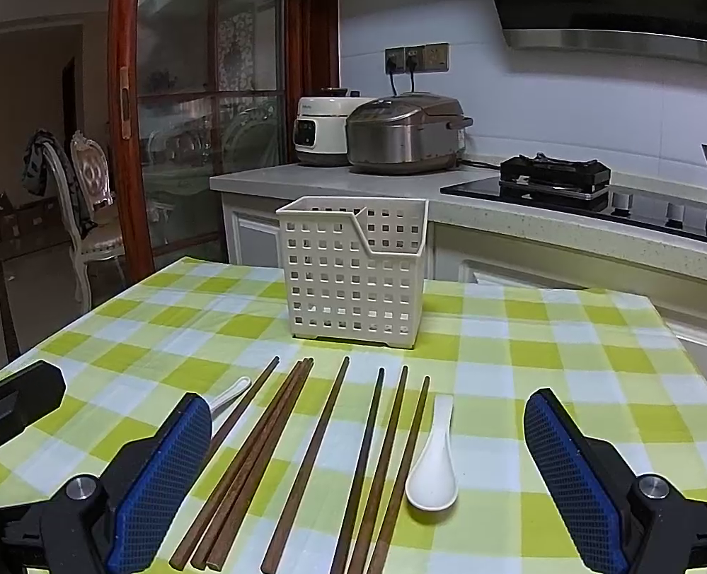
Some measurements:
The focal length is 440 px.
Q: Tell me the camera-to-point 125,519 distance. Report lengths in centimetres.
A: 7 centimetres
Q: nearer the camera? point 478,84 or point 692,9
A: Point 692,9
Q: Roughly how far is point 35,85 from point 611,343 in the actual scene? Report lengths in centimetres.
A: 602 centimetres
